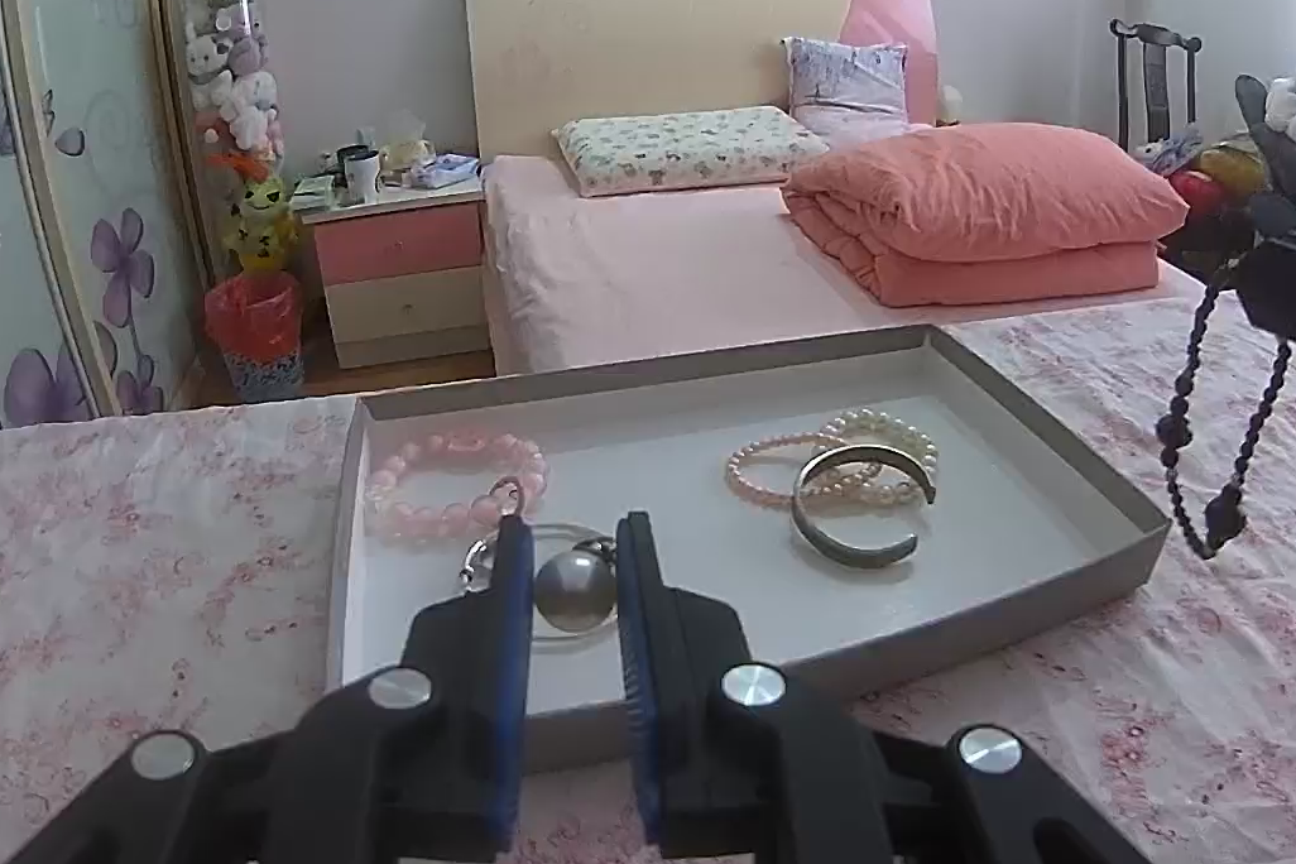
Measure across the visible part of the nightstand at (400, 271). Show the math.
Actual size ≈ 46.1 cm
Edges: (390, 189), (412, 358)
Size in the image = sqrt((412 - 390)^2 + (358 - 189)^2) = 170 px
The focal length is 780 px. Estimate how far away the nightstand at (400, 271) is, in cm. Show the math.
Distance = focal length * actual size / size in the image = 780 * 46.1 / 170 = 211.5 cm
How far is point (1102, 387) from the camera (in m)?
0.405
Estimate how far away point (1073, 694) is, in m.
0.221
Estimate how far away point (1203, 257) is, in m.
1.793
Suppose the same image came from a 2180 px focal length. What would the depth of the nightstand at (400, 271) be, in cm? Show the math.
Distance = focal length * actual size / size in the image = 2180 * 46.1 / 170 = 591.2 cm
